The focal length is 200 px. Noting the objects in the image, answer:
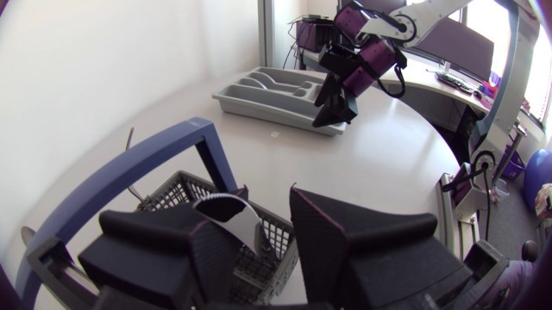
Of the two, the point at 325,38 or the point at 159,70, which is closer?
the point at 159,70

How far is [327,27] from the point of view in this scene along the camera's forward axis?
107.4 cm

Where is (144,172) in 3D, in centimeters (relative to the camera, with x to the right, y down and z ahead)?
(-5.9, 1.5, 8.0)

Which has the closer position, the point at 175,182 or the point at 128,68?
the point at 175,182

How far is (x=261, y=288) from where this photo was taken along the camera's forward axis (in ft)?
0.38

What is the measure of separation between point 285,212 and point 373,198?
159 millimetres

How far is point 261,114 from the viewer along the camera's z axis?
492mm

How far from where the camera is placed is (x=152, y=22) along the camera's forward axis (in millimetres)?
515

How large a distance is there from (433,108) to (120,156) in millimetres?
2382

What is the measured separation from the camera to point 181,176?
0.20 metres

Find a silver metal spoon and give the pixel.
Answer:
(226, 213)

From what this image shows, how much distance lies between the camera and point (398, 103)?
589 mm

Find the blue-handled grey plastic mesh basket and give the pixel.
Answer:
(172, 194)

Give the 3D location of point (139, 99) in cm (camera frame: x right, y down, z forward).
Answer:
(-46.1, -14.8, 58.2)

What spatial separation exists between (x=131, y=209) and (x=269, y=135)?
33.9cm

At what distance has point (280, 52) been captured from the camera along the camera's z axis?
141.6cm

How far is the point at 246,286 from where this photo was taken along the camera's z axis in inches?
4.95

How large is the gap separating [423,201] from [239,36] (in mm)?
1089

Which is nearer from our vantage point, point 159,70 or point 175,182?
point 175,182
